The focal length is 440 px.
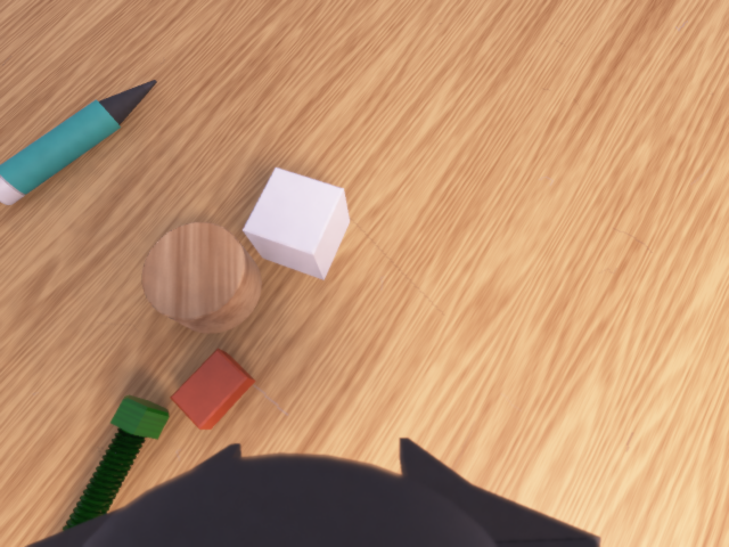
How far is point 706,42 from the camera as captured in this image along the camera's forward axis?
23.8 cm

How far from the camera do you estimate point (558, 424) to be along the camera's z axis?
17.6 cm

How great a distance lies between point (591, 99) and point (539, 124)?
0.032 m

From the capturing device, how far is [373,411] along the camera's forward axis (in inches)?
7.13

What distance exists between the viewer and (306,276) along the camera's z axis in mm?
203

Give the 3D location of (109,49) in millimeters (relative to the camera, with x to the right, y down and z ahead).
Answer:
(-150, -132, 259)

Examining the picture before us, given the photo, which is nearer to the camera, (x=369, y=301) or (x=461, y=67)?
(x=369, y=301)

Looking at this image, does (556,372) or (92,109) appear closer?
(556,372)

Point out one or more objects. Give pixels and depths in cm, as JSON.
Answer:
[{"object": "cube", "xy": [299, 222], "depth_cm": 17.7}, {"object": "marker", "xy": [66, 143], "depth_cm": 22.0}, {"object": "bolt", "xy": [120, 456], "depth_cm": 16.7}, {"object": "cylinder", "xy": [202, 278], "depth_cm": 17.7}, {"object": "block", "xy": [212, 390], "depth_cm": 17.4}]

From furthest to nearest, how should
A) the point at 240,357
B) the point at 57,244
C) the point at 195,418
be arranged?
the point at 57,244 > the point at 240,357 > the point at 195,418

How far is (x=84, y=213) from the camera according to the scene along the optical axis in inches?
8.71

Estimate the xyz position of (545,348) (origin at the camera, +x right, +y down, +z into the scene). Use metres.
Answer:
(0.077, 0.032, 0.186)

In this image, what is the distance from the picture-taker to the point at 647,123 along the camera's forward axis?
0.728 ft

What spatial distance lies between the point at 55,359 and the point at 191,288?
0.079 meters

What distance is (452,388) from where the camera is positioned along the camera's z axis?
18.3 cm

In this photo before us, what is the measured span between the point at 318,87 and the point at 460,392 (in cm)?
17.6

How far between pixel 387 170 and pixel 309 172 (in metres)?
0.040

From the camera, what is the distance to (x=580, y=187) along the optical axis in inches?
8.33
